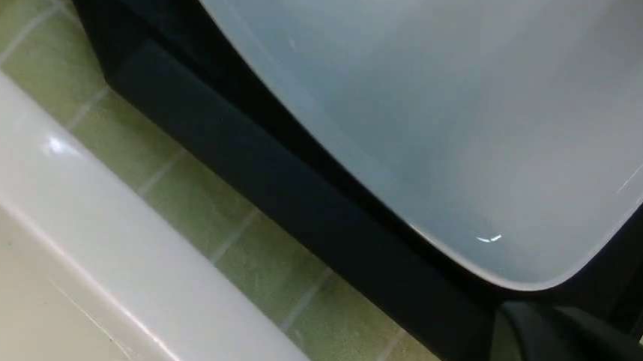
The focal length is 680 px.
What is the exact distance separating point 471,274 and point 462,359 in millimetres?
33

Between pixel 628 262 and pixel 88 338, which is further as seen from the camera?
pixel 628 262

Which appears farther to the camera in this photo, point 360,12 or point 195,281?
point 360,12

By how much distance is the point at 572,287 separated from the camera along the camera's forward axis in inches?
11.75

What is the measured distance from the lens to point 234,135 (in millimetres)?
265

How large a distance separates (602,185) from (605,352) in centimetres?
23.0

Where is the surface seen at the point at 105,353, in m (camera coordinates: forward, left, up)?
(0.256, 0.082, -0.066)

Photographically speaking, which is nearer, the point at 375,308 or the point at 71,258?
the point at 71,258

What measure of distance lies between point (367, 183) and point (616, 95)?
0.131 meters

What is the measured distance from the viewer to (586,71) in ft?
1.052

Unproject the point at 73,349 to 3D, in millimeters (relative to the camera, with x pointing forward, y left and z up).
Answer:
(254, 94, -64)

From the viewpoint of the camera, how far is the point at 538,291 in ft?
0.936

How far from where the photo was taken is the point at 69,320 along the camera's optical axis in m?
0.256

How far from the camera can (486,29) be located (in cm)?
31.4

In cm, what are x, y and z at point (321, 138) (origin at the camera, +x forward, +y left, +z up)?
(28.1, 0.0, 1.8)

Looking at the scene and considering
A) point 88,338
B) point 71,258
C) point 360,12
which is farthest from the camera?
point 360,12

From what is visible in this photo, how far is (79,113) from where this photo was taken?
269 mm

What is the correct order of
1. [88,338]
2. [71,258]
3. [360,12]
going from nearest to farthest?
1. [71,258]
2. [88,338]
3. [360,12]

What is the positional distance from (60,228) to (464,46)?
8.87 inches

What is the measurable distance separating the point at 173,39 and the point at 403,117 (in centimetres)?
10.4

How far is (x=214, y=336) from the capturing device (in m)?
0.132

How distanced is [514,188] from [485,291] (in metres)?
0.053

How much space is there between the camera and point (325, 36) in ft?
0.974
